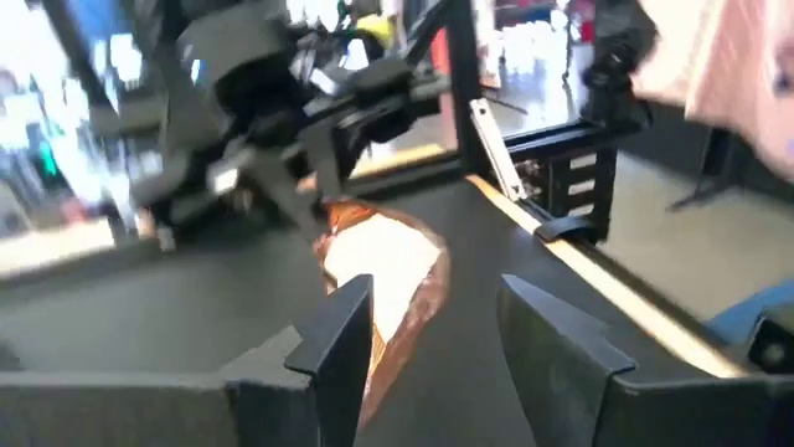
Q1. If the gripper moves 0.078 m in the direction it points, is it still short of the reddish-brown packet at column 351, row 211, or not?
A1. yes

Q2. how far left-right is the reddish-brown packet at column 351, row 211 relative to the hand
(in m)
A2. 0.038 left

